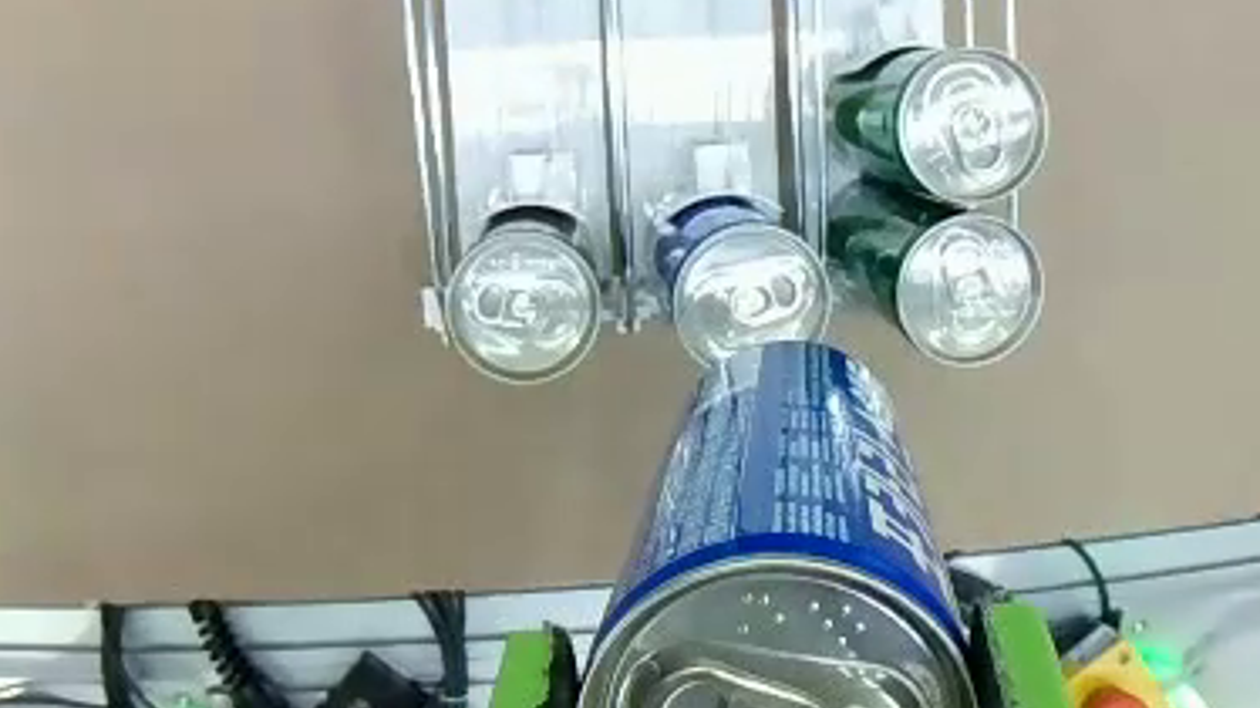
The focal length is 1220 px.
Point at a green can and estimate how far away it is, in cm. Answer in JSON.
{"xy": [958, 278], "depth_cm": 39.4}
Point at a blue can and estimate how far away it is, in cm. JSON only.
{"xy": [776, 706], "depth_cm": 13.4}
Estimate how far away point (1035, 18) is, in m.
0.517
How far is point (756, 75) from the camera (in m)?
0.508
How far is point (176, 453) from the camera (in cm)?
53.0
